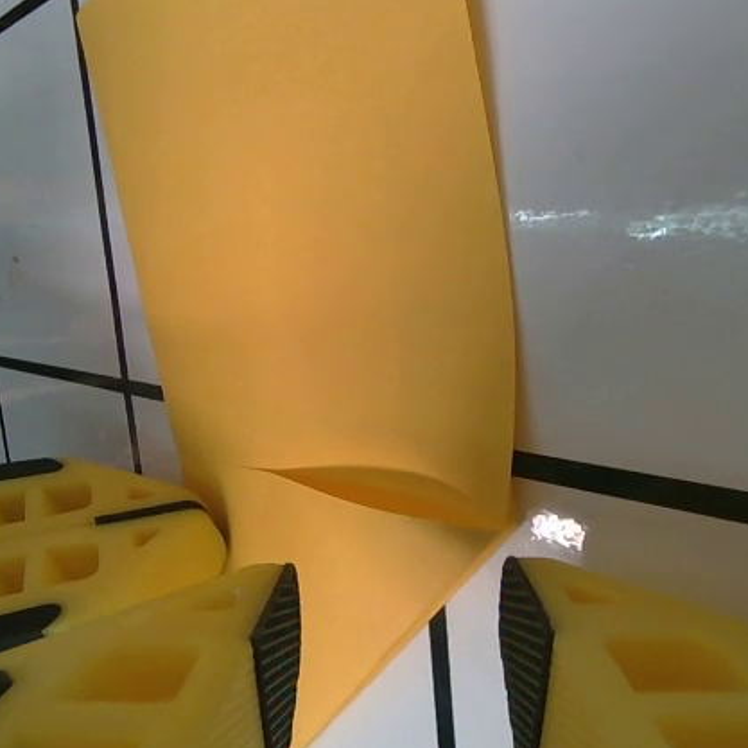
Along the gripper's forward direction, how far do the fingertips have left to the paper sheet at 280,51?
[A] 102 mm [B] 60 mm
B
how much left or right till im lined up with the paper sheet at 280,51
20 mm left
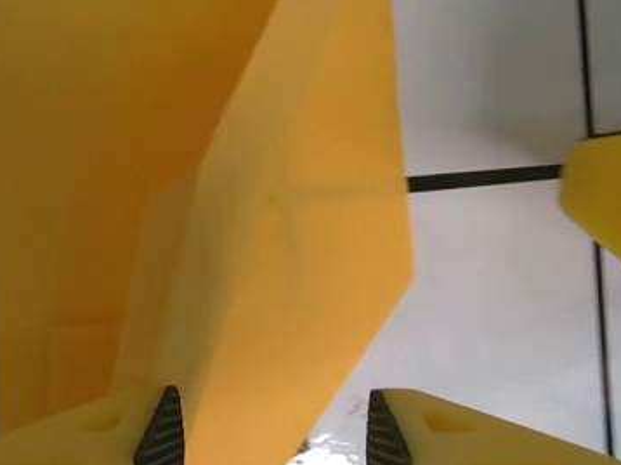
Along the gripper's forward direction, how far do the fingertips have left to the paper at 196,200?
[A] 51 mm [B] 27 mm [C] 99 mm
A
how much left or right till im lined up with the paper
15 mm left
